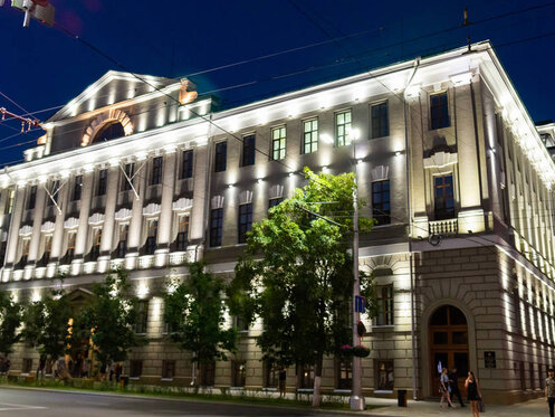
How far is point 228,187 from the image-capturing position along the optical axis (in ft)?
126

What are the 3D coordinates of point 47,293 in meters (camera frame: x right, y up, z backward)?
(-17.39, -6.42, -44.08)

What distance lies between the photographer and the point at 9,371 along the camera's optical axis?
149 ft

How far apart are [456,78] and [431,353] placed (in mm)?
14417

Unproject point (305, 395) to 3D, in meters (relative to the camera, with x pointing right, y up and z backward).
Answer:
(1.48, -9.87, -30.29)

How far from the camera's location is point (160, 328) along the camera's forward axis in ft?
126

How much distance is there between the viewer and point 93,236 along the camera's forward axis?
45.0 metres

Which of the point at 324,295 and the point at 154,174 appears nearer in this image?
the point at 324,295

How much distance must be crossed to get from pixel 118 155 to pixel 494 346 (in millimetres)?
31202

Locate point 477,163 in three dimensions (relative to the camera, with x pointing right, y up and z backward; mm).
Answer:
(10103, 2259, -28552)

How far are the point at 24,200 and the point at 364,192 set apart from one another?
33.1 metres

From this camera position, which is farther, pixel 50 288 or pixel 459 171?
pixel 50 288

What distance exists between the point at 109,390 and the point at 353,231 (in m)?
16.4

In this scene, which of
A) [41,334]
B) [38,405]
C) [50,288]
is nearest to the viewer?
[38,405]

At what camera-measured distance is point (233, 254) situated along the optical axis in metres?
36.4

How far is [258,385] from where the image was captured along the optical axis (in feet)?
107

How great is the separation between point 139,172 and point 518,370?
29.2 m

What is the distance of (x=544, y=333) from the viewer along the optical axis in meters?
35.5

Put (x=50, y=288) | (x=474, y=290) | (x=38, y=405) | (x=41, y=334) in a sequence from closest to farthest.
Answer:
(x=38, y=405), (x=474, y=290), (x=41, y=334), (x=50, y=288)

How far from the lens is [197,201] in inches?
1550

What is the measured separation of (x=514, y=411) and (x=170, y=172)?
2784cm

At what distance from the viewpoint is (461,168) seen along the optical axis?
94.8ft

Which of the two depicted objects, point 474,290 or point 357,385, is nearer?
point 357,385
